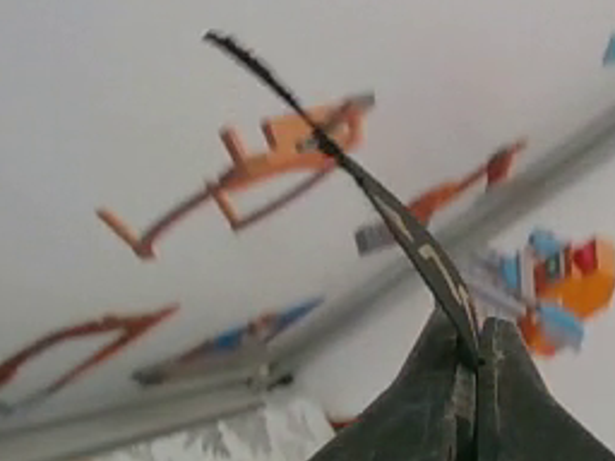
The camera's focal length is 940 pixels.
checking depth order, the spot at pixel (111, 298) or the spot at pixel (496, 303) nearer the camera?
That's the spot at pixel (111, 298).
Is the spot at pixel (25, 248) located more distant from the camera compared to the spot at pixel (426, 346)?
yes
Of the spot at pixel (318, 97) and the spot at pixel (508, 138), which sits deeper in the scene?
The spot at pixel (508, 138) is deeper.
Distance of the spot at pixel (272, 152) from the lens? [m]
Somewhere near 0.592 m.
